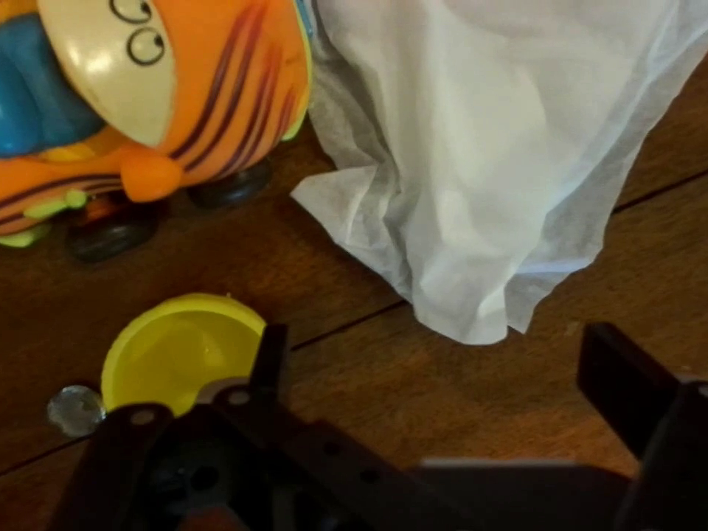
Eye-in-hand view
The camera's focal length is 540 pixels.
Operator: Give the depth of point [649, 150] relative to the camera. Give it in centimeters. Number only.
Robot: 22.3
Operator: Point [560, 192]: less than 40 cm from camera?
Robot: Yes.
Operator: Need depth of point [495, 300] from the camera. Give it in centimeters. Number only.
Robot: 17.3
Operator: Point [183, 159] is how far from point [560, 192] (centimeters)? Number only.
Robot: 12.3
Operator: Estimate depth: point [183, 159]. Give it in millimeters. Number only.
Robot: 138
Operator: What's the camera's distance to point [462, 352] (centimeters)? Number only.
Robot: 23.1
